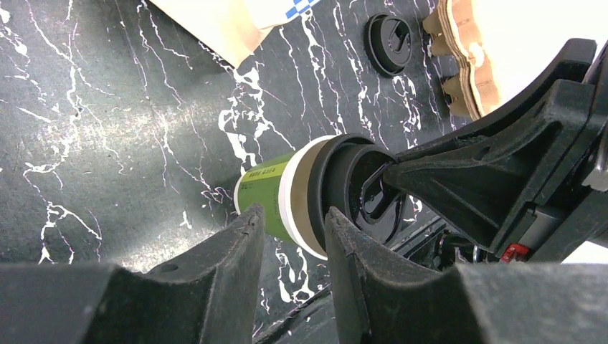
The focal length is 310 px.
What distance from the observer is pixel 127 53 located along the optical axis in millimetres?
244

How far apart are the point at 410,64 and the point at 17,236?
497 millimetres

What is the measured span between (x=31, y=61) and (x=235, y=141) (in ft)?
0.512

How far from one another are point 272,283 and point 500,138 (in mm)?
243

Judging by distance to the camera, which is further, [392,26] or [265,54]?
[392,26]

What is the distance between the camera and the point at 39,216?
8.14 inches

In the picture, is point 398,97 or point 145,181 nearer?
point 145,181

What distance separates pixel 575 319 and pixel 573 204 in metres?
0.132

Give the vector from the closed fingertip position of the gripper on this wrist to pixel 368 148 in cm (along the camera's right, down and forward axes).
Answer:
(4.8, -3.5, 5.2)

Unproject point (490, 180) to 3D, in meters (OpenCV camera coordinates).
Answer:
(0.099, 0.003, 0.158)

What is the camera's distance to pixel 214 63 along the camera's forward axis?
0.942 feet

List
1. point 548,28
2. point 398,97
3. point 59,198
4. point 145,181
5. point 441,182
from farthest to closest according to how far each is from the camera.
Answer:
1. point 548,28
2. point 398,97
3. point 145,181
4. point 59,198
5. point 441,182

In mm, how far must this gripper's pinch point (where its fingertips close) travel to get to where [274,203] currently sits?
65

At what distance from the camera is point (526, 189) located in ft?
0.440

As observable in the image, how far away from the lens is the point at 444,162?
6.65 inches

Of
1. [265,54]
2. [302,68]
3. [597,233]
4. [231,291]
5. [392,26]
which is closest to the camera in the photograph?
[231,291]

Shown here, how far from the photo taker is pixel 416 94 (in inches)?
18.89

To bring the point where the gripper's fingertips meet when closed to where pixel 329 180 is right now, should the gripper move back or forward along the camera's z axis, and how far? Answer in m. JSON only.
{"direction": "forward", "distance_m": 0.039}

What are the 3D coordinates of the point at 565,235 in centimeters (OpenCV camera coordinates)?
(11.4, 2.6, 13.0)

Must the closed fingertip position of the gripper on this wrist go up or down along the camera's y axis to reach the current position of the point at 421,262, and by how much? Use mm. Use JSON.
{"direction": "down", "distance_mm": 113}

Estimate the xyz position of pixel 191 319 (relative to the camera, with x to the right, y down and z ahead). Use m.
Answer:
(-0.018, 0.025, 0.053)

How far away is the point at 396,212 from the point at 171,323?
196 mm

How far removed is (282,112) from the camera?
329 mm

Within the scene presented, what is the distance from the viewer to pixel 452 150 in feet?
0.590

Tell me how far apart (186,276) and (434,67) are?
0.555 metres

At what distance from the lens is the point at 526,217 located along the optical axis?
0.141 m
